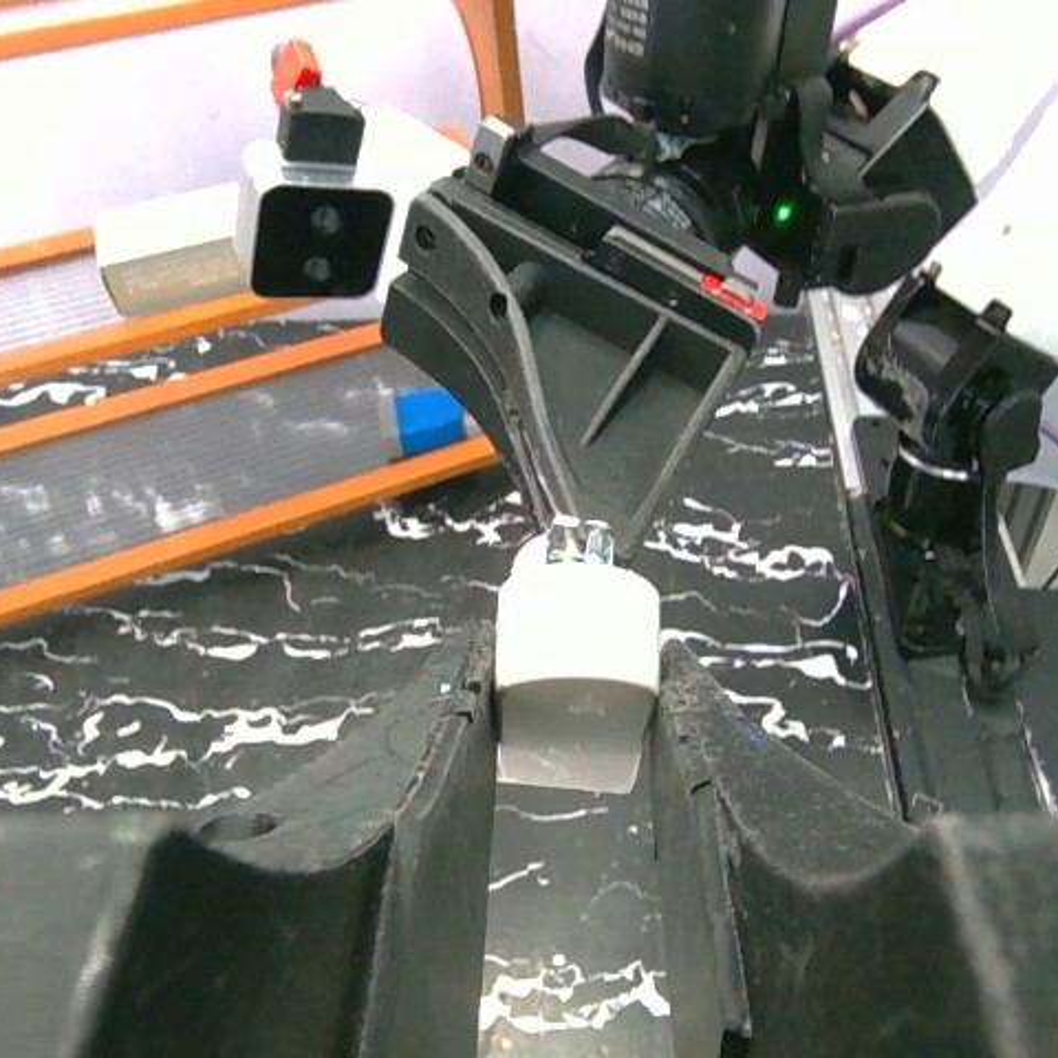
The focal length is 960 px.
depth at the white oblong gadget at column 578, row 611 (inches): 4.7
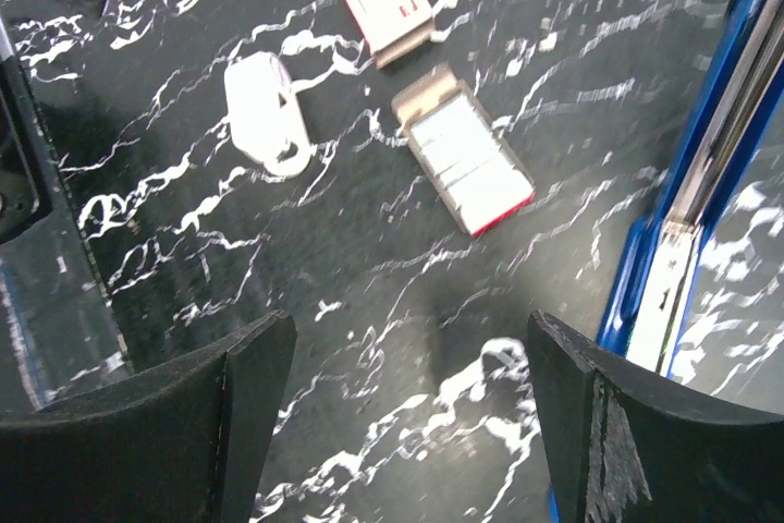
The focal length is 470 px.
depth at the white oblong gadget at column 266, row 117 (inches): 9.4
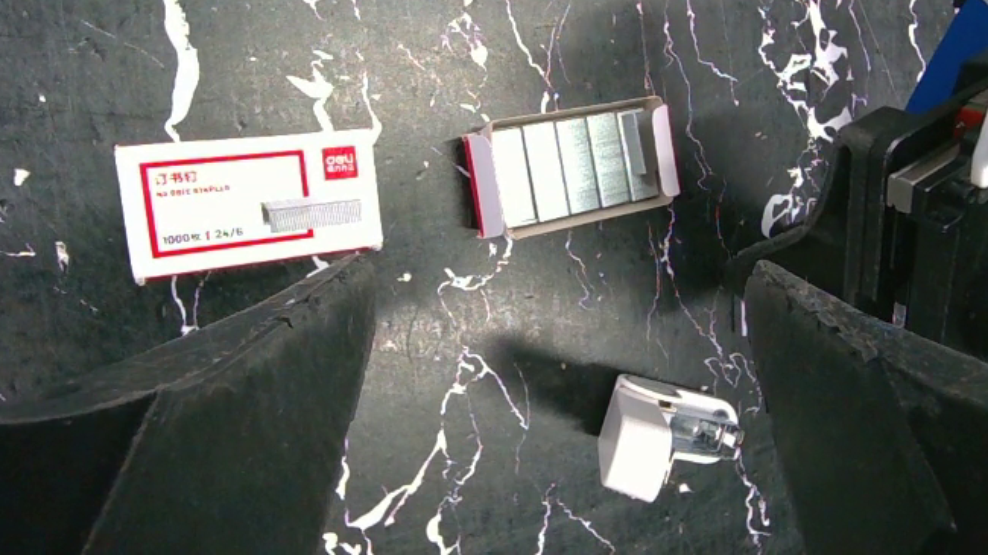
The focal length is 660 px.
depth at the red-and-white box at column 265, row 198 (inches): 7.6
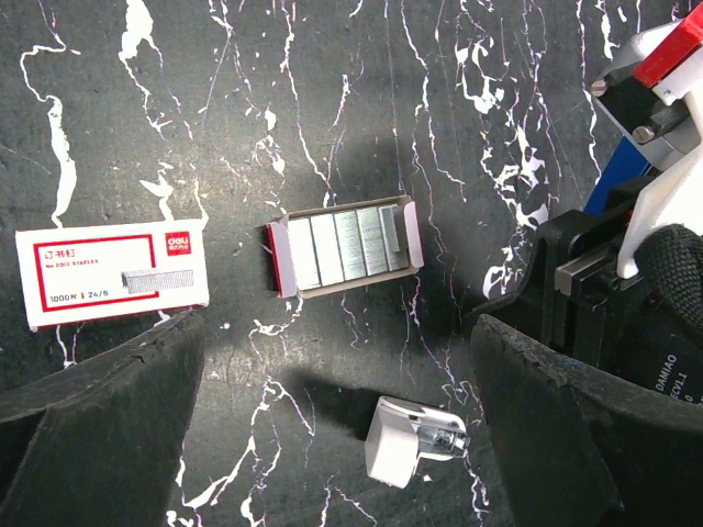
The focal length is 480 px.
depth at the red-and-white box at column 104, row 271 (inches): 7.5
